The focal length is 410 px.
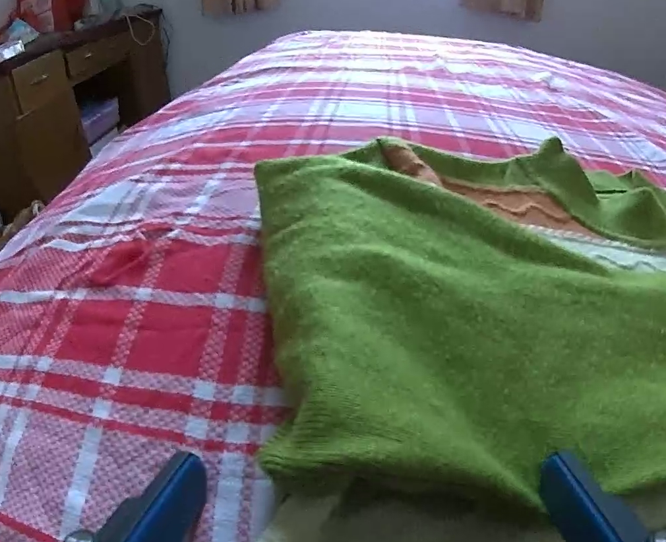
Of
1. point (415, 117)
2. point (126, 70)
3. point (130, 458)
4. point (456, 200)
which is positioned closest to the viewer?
point (130, 458)

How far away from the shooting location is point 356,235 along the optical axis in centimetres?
14.3

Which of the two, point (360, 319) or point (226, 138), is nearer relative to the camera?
point (360, 319)

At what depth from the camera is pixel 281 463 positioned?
0.086m

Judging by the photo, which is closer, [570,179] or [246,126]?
[570,179]

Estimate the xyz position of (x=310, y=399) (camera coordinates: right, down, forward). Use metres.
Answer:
(-0.006, 0.031, 0.094)

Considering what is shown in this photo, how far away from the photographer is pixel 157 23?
1.641m

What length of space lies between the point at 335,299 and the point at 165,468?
0.068m

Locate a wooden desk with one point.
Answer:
[44, 89]

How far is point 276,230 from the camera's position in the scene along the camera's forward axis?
0.525ft

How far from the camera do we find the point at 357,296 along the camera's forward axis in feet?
0.405

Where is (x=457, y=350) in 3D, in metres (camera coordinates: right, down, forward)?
(0.038, 0.024, 0.117)

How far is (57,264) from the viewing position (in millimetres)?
184

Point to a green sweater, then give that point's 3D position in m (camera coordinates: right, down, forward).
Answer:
(448, 312), at (0.037, 0.013, 0.125)

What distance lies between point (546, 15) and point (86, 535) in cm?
225.5

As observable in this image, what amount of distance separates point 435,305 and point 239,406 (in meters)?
0.070

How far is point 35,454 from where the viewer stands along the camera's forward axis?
3.98 inches

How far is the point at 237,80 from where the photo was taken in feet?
1.702

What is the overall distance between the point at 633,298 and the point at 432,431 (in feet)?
0.382
